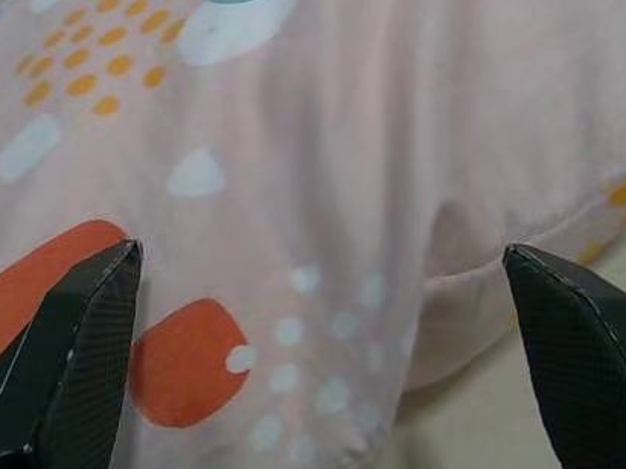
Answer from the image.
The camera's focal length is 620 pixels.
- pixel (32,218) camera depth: 130 mm
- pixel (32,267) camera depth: 123 mm
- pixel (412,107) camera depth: 142 mm
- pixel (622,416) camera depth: 81 mm
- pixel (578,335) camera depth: 92 mm
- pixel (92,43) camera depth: 158 mm
